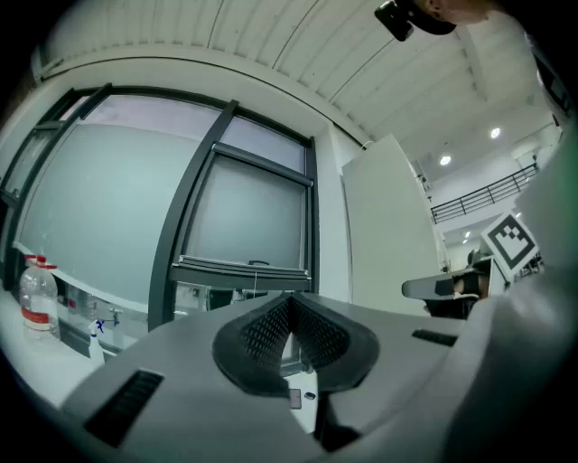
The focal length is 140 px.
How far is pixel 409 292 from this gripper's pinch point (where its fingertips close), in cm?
15.3

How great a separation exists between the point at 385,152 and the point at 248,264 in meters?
1.042

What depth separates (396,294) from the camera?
0.462 metres

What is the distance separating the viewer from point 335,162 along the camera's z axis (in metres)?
1.010

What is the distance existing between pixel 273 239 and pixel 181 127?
1.180 metres

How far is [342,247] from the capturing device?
789 mm

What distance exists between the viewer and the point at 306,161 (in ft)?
4.513

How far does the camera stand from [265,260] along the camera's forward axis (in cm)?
87.1

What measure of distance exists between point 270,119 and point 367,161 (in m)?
1.109

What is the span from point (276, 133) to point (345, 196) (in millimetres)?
1071

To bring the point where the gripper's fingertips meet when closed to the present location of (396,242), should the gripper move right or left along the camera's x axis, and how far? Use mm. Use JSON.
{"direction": "right", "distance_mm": 469}

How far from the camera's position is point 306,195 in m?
1.141

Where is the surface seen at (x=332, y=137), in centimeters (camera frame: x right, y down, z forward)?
(41.2, -88.3, 113.1)

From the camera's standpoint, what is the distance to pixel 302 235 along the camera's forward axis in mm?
1049

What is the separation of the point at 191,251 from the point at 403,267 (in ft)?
3.439

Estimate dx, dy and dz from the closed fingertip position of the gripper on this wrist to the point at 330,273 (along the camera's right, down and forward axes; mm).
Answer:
(250, 226, 722)

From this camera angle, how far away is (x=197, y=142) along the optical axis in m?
0.804

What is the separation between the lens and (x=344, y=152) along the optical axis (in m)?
1.179

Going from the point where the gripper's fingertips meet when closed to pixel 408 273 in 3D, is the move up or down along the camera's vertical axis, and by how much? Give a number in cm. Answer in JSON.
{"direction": "down", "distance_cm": 12.6}

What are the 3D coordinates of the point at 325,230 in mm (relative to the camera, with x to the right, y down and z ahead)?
(259, 1, 967)

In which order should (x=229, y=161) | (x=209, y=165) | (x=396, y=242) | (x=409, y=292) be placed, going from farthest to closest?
1. (x=229, y=161)
2. (x=209, y=165)
3. (x=396, y=242)
4. (x=409, y=292)

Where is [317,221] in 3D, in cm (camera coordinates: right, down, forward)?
(21.5, -6.9, 104.4)

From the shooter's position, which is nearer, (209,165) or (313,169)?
(209,165)

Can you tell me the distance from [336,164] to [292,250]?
76.5cm

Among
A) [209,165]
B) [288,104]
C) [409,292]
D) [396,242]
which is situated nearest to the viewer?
[409,292]

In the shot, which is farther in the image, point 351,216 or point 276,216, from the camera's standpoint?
point 276,216
